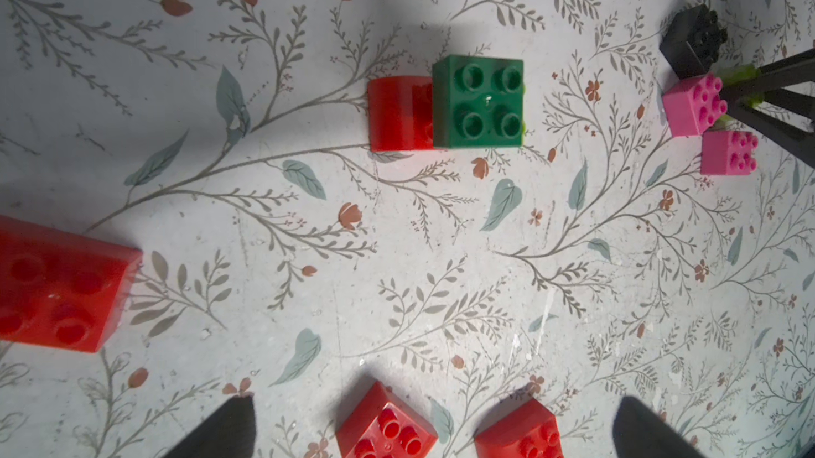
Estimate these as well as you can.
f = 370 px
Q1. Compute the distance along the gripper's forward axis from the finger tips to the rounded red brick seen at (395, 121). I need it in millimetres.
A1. roughly 104 millimetres

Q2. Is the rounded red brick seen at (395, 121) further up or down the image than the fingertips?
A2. up

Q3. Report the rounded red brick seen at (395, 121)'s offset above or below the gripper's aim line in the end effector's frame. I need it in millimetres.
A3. up 43 millimetres

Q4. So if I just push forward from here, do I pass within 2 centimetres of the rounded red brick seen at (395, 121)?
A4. no

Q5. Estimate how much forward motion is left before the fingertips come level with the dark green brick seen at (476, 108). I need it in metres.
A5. roughly 0.079 metres

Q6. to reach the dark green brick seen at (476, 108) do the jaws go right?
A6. yes

